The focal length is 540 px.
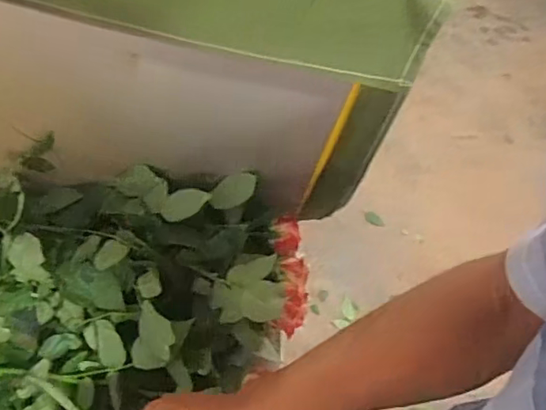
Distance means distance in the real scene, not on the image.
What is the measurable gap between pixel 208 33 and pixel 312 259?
4.085ft

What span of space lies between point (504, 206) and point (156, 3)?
1610 millimetres

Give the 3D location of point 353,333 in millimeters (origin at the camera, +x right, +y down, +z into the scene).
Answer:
(61, 102, 454)

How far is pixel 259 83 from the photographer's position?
20.10 inches

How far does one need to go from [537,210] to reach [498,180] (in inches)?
5.49

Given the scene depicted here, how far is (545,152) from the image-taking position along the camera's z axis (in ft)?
6.188

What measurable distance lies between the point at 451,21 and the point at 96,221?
1.892m

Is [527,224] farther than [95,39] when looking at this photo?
Yes

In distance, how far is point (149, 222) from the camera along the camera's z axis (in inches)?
23.57

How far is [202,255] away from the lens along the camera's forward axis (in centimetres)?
59.1

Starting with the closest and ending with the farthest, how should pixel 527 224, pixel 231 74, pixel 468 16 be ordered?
pixel 231 74
pixel 527 224
pixel 468 16

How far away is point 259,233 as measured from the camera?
642 mm

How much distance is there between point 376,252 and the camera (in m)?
1.696

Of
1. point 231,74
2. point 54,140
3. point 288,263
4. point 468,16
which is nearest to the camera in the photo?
point 231,74

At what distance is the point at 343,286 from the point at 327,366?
119.1 centimetres

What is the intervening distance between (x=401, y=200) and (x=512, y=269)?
4.566 feet

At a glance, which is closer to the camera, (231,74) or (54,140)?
(231,74)

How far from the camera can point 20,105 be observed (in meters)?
0.529

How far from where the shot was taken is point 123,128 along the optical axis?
57.5 centimetres

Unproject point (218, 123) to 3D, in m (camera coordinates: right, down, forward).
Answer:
(-0.060, -0.088, 0.574)

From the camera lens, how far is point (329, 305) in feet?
4.996

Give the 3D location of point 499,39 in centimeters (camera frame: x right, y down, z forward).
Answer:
(82.8, -62.6, 217.4)

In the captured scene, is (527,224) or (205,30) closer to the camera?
(205,30)
